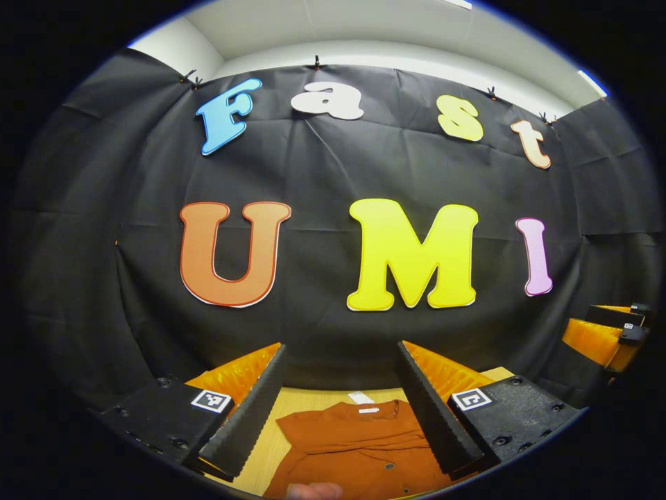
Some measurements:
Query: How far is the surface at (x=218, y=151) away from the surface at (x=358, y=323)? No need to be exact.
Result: 68 cm
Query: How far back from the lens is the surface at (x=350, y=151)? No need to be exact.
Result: 55 cm
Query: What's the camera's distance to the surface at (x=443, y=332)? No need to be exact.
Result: 50 cm
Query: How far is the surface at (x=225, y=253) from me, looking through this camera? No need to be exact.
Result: 52 cm
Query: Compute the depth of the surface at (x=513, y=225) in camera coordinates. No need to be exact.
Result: 51 cm
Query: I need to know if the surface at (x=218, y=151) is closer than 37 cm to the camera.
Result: no
